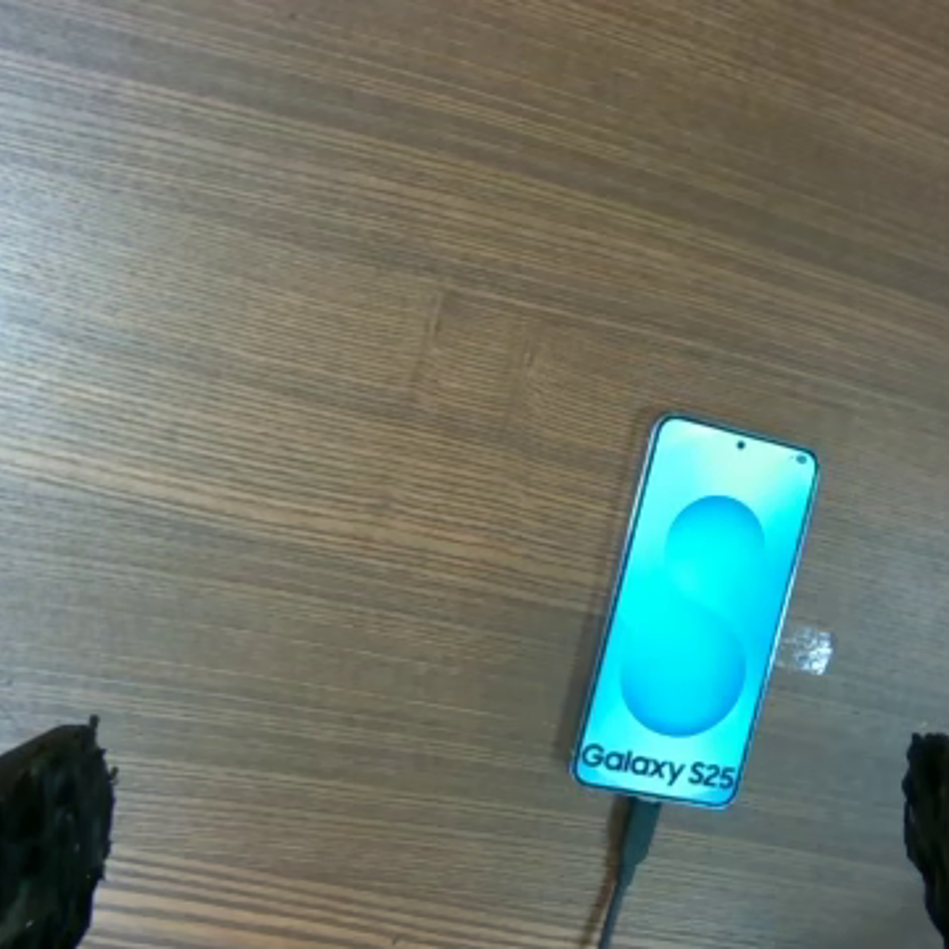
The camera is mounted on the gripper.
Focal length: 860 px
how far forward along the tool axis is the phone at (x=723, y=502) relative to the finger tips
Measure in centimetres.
About 22.0 centimetres along the axis.

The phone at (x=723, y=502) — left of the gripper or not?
nope

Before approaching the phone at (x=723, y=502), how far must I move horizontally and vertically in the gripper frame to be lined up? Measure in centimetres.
Shift 7.7 centimetres to the right and 8.1 centimetres down.

